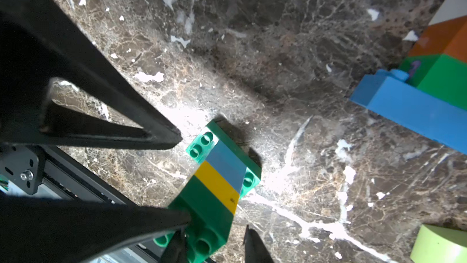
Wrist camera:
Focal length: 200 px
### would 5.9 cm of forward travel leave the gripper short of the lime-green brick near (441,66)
No.

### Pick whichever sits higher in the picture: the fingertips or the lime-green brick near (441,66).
The lime-green brick near (441,66).

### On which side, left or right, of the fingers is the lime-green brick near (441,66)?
right

